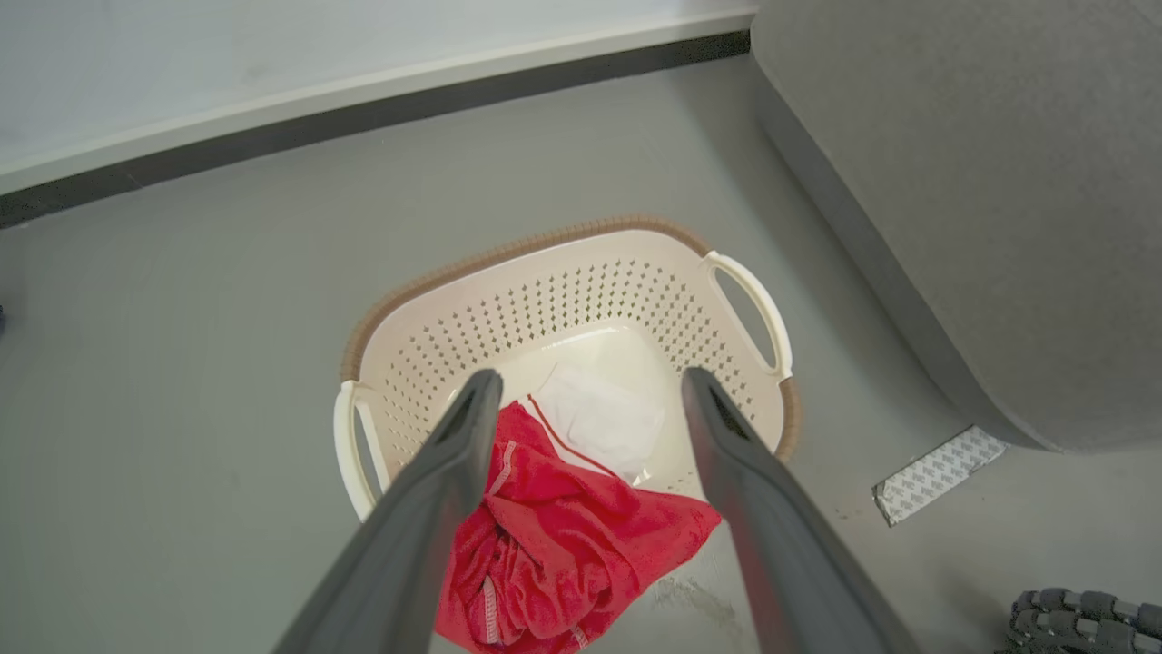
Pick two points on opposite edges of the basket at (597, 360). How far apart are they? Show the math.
Actual size ~ 30.8 cm
Edges: (340, 377), (789, 348)
Size in the image = sqrt((789 - 340)**2 + (377 - 348)**2) = 450 px
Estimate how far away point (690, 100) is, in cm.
62.9
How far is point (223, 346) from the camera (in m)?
0.441
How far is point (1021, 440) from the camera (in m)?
0.392
